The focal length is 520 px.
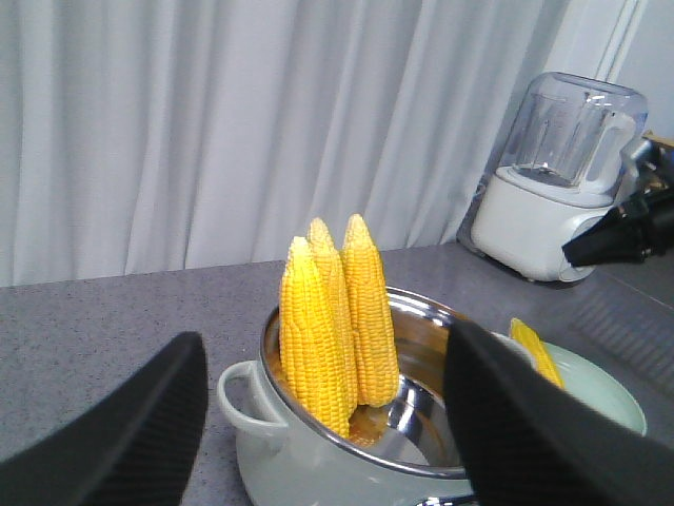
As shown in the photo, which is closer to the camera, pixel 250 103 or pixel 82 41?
pixel 82 41

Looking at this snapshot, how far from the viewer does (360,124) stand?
0.831 m

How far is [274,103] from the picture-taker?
71.3 centimetres

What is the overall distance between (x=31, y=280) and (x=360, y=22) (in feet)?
1.792

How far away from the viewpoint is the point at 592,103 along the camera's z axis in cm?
89.3

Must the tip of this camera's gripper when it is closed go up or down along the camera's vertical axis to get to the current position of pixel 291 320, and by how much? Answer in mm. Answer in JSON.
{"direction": "down", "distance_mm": 41}

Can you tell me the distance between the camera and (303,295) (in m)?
0.419

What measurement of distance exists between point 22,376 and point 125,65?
13.90 inches

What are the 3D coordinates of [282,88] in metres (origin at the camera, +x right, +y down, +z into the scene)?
(-0.057, -0.198, 0.715)

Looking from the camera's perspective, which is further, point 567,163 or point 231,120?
point 567,163

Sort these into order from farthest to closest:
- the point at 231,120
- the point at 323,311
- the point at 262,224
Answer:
the point at 262,224, the point at 231,120, the point at 323,311

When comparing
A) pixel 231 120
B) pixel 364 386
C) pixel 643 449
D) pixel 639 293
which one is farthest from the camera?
pixel 639 293

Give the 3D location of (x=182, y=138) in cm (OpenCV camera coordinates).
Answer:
(-18.5, -12.2, 68.1)

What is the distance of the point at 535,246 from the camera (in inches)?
36.76

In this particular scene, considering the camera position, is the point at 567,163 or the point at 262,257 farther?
the point at 567,163

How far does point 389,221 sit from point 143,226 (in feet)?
1.491

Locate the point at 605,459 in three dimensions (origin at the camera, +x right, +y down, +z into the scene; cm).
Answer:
(3.6, 2.9, 6.7)

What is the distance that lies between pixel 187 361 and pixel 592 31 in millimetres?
1134

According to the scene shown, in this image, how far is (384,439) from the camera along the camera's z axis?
1.579ft

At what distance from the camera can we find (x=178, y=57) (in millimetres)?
623

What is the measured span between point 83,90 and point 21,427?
35.9cm

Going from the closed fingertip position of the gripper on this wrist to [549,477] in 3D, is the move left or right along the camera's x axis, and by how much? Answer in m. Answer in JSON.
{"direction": "right", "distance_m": 0.031}

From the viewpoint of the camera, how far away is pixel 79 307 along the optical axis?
2.091ft

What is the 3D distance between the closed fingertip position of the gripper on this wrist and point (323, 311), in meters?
0.303

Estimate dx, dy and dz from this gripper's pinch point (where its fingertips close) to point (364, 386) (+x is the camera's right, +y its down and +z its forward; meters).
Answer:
(0.037, 0.111, 0.358)

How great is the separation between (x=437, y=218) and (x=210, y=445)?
66.3cm

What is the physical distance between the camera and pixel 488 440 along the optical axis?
96 millimetres
